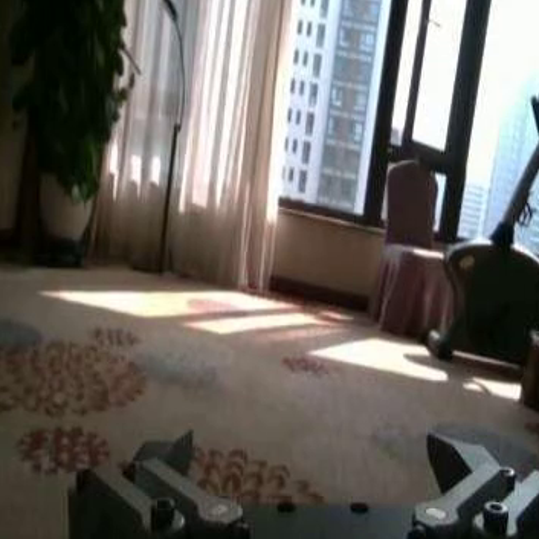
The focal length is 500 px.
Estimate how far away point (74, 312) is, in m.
2.22
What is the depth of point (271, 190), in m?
3.61
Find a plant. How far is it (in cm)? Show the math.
Location: (67, 31)
Endpoints: (12, 60), (126, 50)
Size in the image = √((126 - 12)² + (60 - 50)²) = 114 px
Physical size ≈ 64.3 cm
Distance from the camera = focal length · physical size / size in the image = 500 · 64.3 / 114 = 282.0 cm
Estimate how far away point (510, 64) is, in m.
3.71
